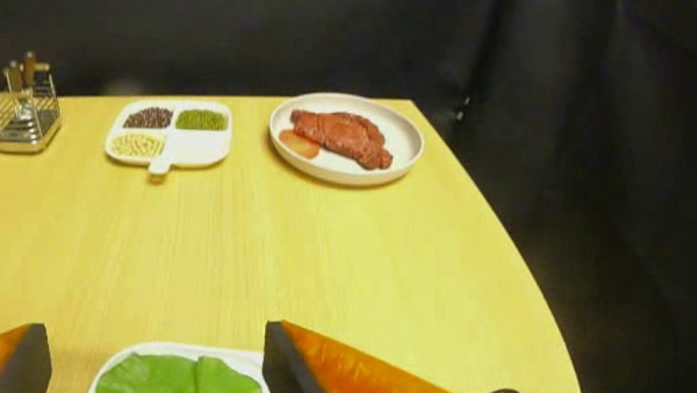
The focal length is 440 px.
1. Tell me: the worktop at [125, 245] or the point at [234, 61], which is nearer the camera?
worktop at [125, 245]
2. Q: distance between the point at [234, 61] and the point at [185, 99] (metres)? Just the number.
0.158
3. Not the pixel distance, the real one: how far is the worktop at [125, 245] from the point at [462, 333] (metres)? Just the number.
0.324
